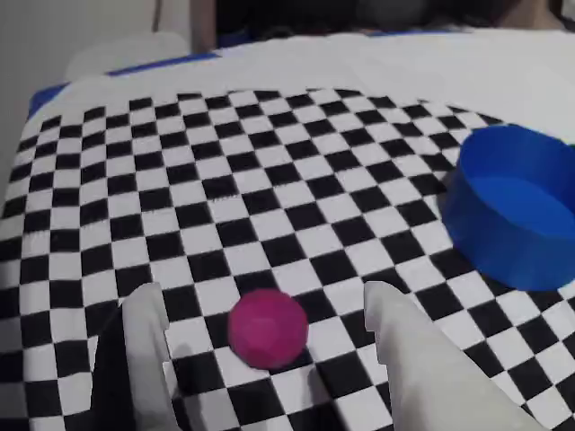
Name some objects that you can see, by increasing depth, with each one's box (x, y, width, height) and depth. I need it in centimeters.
magenta faceted ball: [228, 289, 80, 81]; 19.0 cm
blue round container: [441, 126, 134, 165]; 29.4 cm

